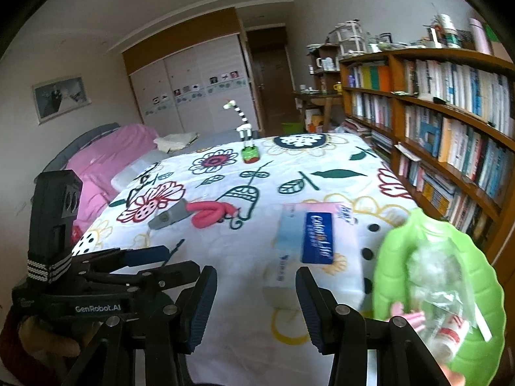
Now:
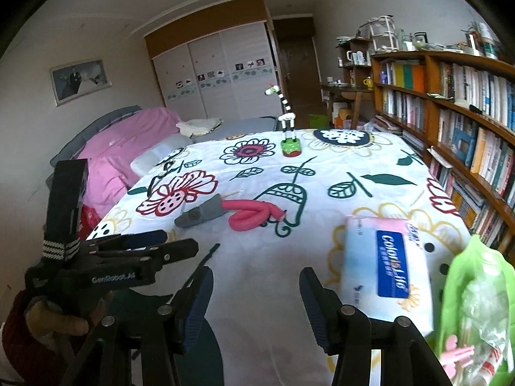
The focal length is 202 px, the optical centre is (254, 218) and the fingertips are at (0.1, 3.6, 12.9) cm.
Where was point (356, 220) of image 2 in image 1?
[290, 206]
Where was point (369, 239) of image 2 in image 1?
[299, 219]
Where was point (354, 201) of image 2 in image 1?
[302, 195]
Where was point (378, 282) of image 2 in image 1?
[303, 252]
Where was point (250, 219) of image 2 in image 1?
[209, 217]
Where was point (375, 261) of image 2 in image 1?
[302, 236]
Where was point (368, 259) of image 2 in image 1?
[296, 234]
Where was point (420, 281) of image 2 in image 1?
[348, 251]
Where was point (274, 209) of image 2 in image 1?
[229, 207]
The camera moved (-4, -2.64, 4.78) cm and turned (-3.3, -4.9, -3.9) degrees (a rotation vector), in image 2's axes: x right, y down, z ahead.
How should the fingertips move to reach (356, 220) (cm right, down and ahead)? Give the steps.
In image 1: (290, 206)
Lens distortion: too large to triangulate
Depth ≈ 19.3 cm
Right of the camera ≈ 10.6 cm
Down from the camera ≈ 0.2 cm
From the fingertips = (right, down, depth) - fingertips = (10.6, 0.2, 19.3) - (0.1, 3.6, 12.9) = (10.5, -3.4, 6.4) cm
Between the fingers? no
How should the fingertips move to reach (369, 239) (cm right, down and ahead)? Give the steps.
In image 1: (299, 219)
Lens distortion: too large to triangulate
Depth ≈ 16.8 cm
Right of the camera ≈ 10.9 cm
Down from the camera ≈ 2.0 cm
From the fingertips = (right, down, depth) - fingertips = (10.9, 2.0, 16.8) - (0.1, 3.6, 12.9) = (10.8, -1.6, 3.9) cm
Between the fingers? no
